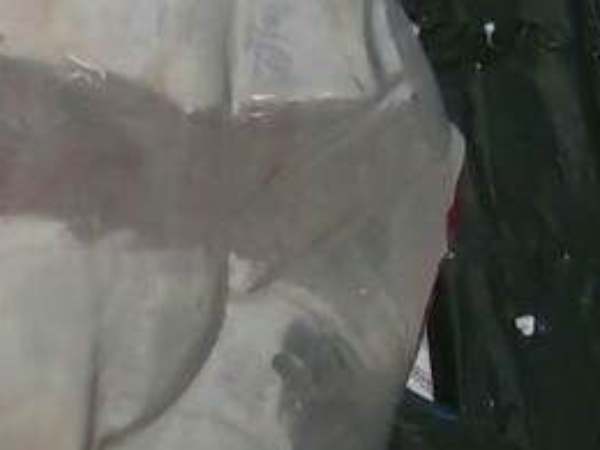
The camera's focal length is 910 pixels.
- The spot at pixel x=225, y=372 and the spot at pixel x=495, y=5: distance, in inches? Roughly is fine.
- Approximately 10in
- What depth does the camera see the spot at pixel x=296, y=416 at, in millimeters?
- Approximately 87mm
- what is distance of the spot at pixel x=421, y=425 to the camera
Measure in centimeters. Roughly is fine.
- Approximately 10cm
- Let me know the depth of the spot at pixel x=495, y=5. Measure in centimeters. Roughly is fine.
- Approximately 30cm
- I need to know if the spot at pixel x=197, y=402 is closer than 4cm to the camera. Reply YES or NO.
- NO
